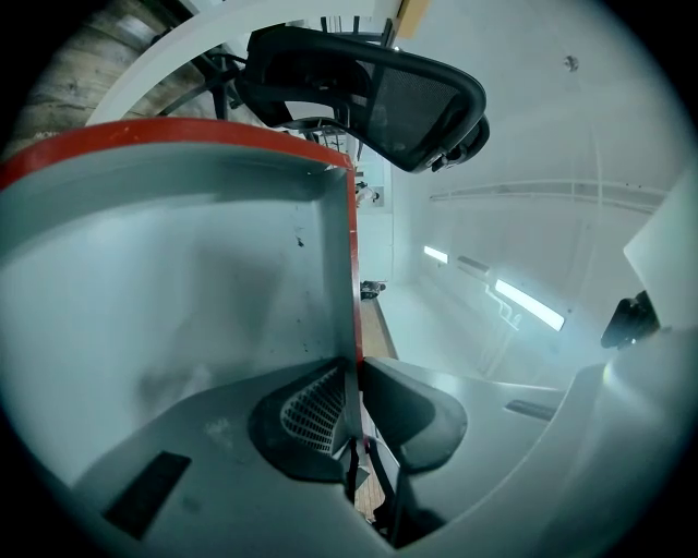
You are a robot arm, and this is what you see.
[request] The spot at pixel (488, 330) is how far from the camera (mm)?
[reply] 2515 millimetres
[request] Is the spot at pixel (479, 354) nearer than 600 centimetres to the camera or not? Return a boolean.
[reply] true
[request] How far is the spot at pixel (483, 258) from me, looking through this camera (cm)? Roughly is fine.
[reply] 290 centimetres
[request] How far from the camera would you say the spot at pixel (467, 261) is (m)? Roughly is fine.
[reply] 2.74 metres
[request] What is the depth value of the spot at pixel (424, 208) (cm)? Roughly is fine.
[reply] 494 centimetres
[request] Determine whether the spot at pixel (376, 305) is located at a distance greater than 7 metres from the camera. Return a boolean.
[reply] false
